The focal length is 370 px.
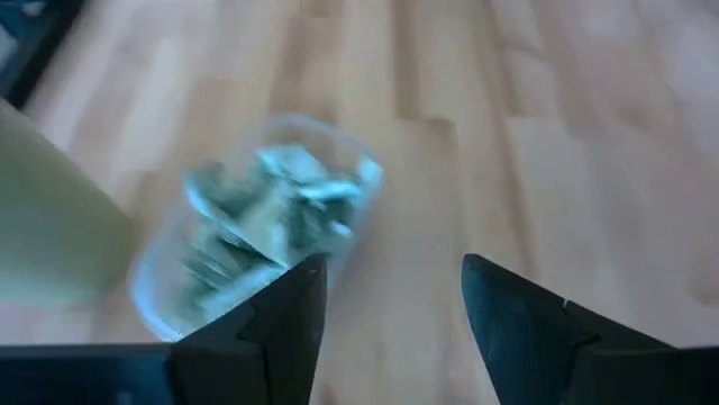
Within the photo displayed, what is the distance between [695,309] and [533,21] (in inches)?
10.20

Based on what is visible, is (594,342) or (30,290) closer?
(594,342)

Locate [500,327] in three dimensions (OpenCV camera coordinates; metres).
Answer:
(0.031, 0.028, 0.082)

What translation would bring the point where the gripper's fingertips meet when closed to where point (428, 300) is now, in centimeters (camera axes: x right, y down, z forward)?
(3.0, 3.8, 11.0)

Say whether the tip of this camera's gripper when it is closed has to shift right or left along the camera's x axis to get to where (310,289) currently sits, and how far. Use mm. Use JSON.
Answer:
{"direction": "left", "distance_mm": 22}

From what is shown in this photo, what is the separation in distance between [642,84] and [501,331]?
0.31m

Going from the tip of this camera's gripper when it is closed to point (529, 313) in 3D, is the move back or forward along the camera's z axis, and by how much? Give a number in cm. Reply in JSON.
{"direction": "back", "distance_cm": 3.9}

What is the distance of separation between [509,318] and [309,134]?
0.23 meters

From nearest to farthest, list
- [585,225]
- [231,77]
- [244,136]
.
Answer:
[585,225]
[244,136]
[231,77]

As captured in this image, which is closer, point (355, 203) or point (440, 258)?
point (355, 203)

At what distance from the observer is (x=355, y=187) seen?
0.632ft

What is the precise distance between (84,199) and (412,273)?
0.639 ft

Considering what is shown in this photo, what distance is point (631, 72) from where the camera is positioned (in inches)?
11.58

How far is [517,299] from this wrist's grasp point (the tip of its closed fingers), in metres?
0.04

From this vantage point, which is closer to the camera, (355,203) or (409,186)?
(355,203)

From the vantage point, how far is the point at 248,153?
0.906 feet

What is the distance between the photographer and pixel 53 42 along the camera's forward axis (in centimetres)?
33.7

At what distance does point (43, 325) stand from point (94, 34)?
279mm

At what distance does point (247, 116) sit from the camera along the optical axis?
29.3 cm

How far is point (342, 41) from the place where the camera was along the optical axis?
1.076ft

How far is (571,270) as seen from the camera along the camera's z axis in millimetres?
224

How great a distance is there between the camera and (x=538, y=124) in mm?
275

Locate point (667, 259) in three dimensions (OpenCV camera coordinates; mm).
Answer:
(190, 33, 223)

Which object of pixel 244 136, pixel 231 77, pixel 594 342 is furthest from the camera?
pixel 231 77

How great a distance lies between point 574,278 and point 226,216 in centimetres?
20.7

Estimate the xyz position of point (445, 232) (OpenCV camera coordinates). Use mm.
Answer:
(54, 17, 239)

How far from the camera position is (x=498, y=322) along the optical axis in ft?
0.27
